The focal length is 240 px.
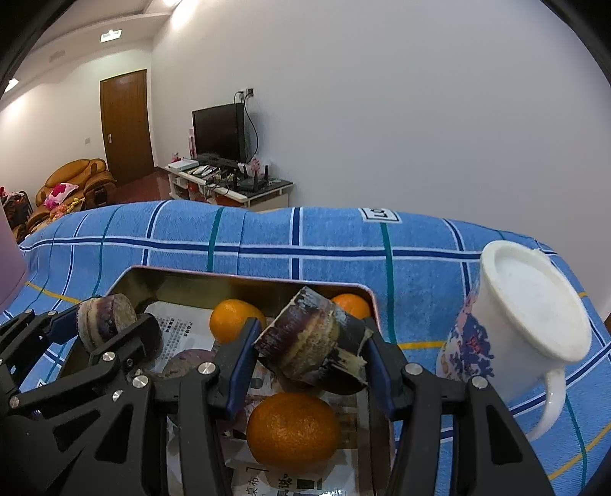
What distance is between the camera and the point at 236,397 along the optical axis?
0.069m

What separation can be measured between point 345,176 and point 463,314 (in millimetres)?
1191

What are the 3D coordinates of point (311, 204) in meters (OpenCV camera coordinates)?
(0.021, -0.369, 1.453)

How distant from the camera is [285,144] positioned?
4.470ft

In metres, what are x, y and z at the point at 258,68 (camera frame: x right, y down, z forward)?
(-0.338, -1.342, 1.174)

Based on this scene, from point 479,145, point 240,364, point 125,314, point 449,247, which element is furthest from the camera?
point 479,145

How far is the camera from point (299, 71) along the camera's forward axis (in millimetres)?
1024

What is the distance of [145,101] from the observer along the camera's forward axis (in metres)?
2.628

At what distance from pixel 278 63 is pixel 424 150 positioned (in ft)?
3.463

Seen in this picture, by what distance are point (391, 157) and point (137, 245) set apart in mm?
1077

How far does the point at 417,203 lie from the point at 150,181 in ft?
12.869

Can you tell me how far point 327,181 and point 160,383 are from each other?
1338 millimetres

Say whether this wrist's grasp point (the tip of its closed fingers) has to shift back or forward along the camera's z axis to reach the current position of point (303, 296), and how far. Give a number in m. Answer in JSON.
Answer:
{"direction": "back", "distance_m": 0.033}

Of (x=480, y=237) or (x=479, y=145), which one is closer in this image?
(x=480, y=237)

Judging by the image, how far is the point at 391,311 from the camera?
0.184m

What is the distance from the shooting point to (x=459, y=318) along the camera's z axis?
0.131 metres

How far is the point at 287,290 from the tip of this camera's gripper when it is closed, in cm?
4.1

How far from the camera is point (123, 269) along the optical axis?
19.4 centimetres

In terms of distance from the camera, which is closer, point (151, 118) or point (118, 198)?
point (118, 198)

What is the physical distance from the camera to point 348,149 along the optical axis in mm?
1107

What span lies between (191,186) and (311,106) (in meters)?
1.281

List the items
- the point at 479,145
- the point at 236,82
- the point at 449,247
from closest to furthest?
1. the point at 449,247
2. the point at 479,145
3. the point at 236,82

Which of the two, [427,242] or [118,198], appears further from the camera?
[118,198]

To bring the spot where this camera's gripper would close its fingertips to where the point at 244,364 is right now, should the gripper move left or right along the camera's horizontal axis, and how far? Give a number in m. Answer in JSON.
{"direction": "left", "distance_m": 0.026}

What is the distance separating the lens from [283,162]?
1442 millimetres

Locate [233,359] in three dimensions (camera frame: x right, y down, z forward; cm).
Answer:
(-2.9, 3.7, 8.2)

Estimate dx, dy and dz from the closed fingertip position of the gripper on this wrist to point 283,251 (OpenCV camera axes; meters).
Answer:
(-0.021, -0.046, 0.066)
